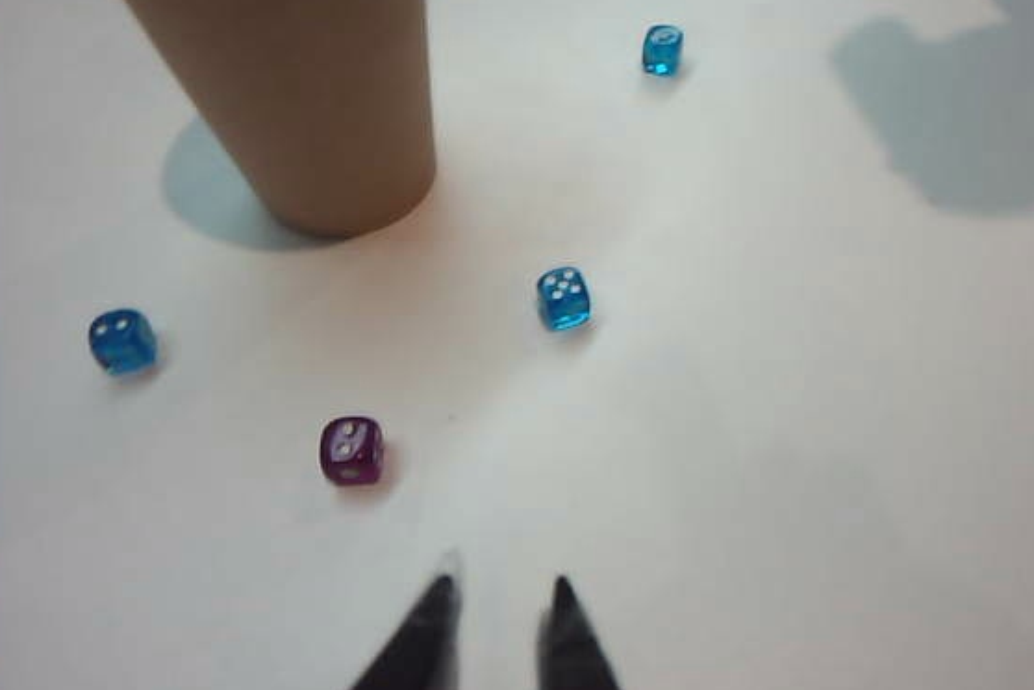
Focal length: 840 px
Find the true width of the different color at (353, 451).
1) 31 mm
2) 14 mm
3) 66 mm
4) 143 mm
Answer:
2) 14 mm
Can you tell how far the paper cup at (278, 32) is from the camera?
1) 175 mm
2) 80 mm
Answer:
1) 175 mm
